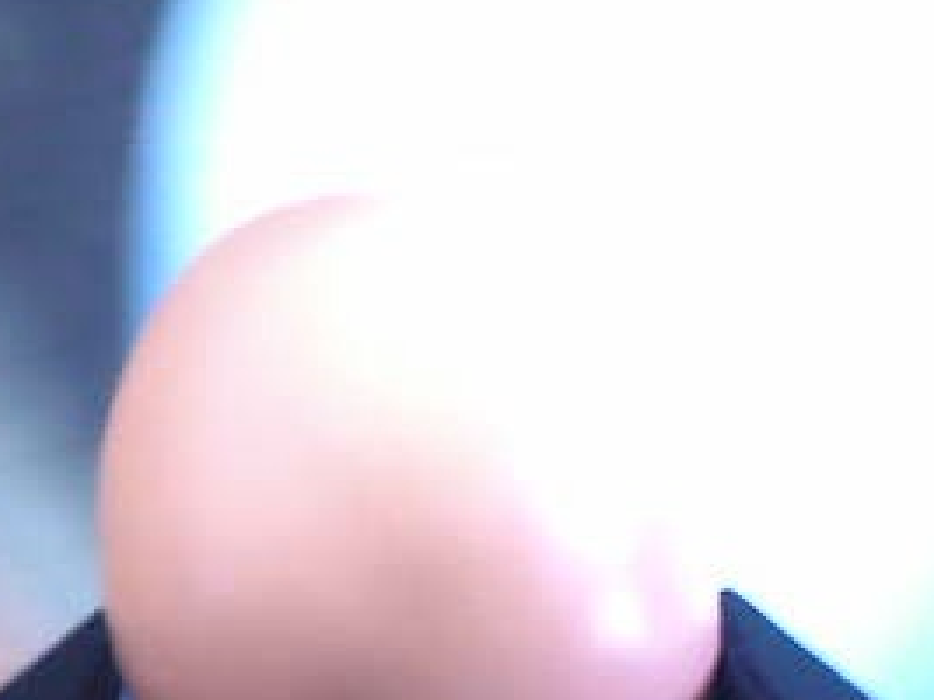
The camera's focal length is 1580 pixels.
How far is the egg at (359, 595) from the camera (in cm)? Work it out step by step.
Actual size ≈ 3.7 cm
Opposite edges: (124, 666), (674, 502)
Size in pixels = √((674 − 124)² + (666 − 502)²) = 574 px
Depth = focal length × actual size / size in pixels = 1580 × 3.7 / 574 = 10.2 cm
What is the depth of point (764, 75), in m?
0.282
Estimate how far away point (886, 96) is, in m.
0.301
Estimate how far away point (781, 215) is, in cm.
28.2
